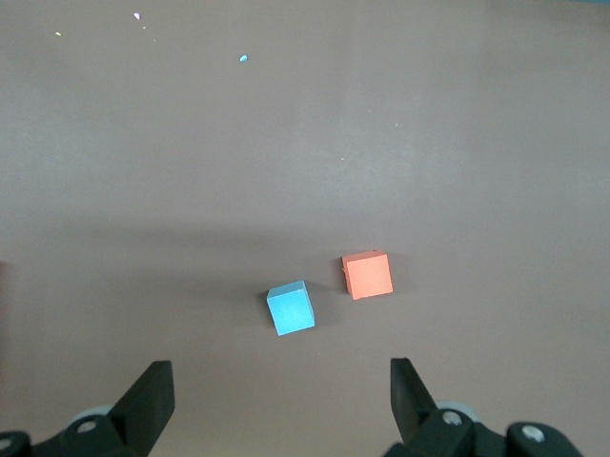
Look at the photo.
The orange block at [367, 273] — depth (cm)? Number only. 55.3
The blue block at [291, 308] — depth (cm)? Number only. 55.9
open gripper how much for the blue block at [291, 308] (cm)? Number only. 6.1
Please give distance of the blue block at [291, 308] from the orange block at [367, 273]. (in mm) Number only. 127
